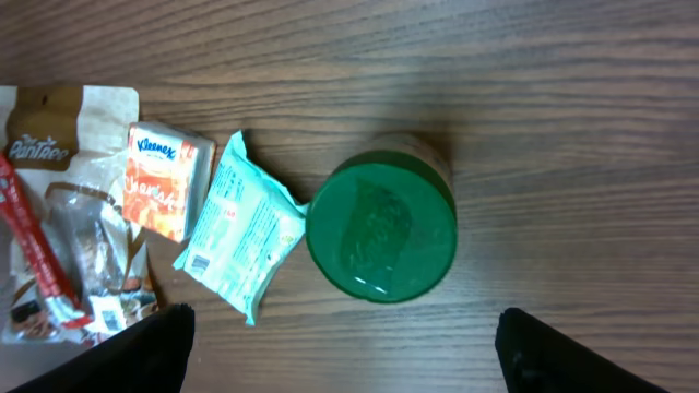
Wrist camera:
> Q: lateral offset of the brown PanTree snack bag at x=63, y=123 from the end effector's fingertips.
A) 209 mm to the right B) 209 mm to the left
B
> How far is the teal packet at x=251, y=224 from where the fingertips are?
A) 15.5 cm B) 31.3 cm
A
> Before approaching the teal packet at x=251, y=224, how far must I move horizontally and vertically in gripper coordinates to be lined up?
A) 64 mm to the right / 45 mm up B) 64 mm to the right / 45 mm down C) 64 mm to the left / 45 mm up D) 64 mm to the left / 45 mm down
D
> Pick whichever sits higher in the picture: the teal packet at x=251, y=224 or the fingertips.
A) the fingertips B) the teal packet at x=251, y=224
B
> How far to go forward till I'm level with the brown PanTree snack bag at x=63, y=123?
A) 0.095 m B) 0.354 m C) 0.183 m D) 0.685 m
C
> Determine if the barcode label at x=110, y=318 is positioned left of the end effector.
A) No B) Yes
B
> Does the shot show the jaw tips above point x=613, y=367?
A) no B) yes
B
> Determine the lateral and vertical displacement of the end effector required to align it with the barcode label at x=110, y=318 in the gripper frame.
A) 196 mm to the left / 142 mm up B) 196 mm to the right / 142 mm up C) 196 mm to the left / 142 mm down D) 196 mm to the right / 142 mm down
C
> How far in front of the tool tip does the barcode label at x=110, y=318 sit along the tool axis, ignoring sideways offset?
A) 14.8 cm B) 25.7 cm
A
